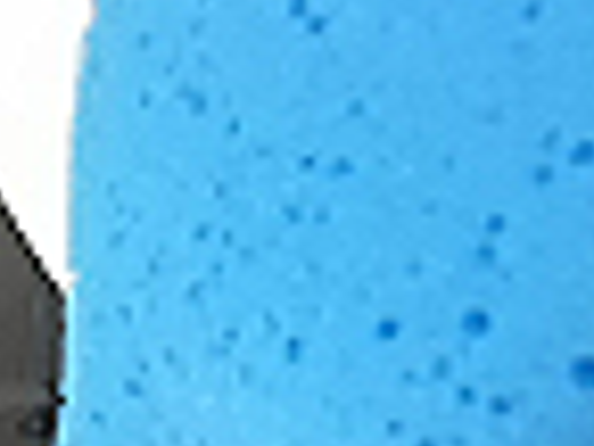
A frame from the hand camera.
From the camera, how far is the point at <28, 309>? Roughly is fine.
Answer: 0.86 m
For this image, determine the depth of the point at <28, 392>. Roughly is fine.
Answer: 0.92 m
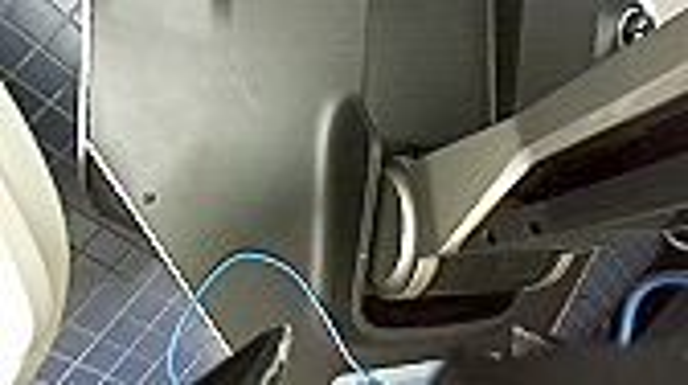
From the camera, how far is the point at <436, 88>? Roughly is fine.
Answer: 0.40 m
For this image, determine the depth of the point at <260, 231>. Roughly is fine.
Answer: 0.32 m
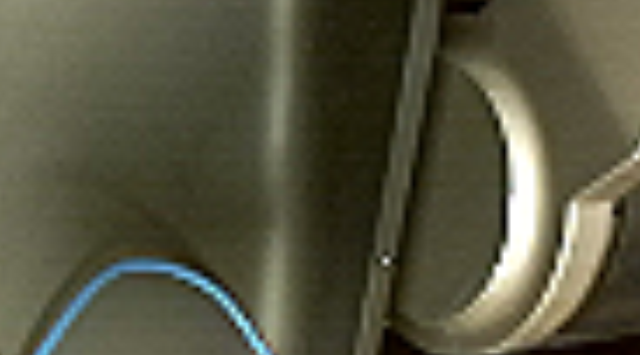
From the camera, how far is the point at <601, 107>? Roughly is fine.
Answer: 0.18 m
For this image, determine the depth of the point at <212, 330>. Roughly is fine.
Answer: 0.24 m
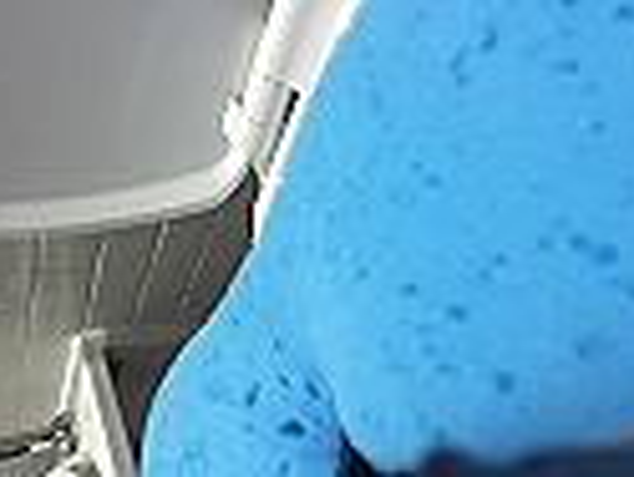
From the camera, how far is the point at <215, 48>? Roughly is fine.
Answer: 0.21 m
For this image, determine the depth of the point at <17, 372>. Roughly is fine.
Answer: 0.73 m
